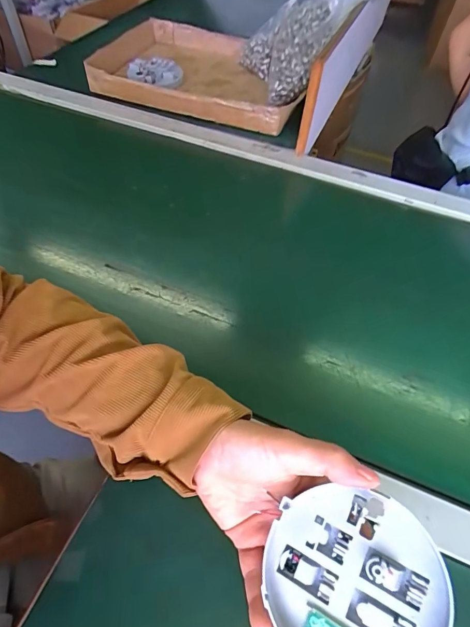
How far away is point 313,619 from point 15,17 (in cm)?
196.1

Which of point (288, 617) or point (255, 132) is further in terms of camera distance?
point (255, 132)

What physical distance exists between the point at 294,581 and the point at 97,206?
32.90 inches

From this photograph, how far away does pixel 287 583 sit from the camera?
24.4 centimetres

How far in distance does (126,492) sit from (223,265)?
2.377 feet

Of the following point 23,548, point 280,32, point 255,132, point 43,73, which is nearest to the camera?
point 23,548

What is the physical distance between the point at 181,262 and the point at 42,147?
401 mm

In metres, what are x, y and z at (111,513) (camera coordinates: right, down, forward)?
(-0.101, 0.164, 0.312)

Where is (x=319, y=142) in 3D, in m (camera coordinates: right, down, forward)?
(0.300, -0.603, 1.360)

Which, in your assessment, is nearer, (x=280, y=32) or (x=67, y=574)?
(x=67, y=574)

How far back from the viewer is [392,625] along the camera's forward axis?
219mm

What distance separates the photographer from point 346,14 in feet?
2.08

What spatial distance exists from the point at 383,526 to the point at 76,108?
29.89 inches

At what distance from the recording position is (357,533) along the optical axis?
242 mm

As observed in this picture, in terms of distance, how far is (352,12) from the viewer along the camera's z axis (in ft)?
2.05

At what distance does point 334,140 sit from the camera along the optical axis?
4.621ft

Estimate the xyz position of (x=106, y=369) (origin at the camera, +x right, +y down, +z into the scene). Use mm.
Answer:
(-103, 45, 304)

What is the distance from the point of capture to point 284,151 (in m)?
0.63

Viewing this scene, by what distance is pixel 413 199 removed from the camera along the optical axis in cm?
57.2

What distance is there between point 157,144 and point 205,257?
0.34 m

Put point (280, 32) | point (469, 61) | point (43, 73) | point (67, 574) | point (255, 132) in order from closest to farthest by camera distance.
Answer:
point (67, 574) → point (255, 132) → point (280, 32) → point (43, 73) → point (469, 61)

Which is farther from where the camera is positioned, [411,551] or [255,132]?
[255,132]

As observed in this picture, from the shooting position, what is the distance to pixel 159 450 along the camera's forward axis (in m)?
0.29
